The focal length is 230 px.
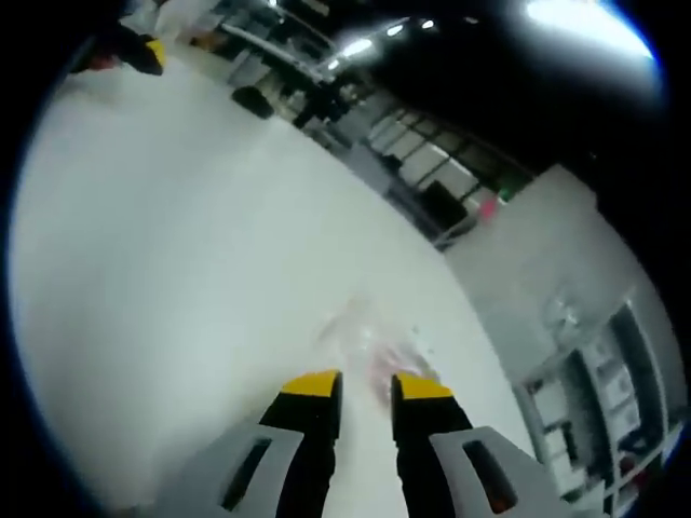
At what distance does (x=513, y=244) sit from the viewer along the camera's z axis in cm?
219.7

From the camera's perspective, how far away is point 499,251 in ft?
7.538

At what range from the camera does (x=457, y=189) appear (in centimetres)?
340.9

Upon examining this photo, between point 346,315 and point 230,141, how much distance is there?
236 mm

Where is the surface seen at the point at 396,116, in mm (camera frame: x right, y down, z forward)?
(878, -3540, 4436)

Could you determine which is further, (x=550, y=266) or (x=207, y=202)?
(x=550, y=266)

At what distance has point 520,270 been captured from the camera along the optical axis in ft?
6.718

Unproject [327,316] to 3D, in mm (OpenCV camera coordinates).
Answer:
(-24, 38, 168)

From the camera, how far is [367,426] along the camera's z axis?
124mm

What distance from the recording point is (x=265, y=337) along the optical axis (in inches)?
4.55

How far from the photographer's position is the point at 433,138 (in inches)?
155.30

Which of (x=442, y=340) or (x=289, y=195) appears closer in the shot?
(x=289, y=195)

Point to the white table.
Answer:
[162,270]

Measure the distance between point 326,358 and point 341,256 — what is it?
0.126 meters

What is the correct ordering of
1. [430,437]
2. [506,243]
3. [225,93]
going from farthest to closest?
[506,243]
[225,93]
[430,437]

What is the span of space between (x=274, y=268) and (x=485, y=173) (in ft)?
13.097

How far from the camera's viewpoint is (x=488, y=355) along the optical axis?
544mm

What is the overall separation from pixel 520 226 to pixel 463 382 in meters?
2.679

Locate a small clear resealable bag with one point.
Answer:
(367, 343)
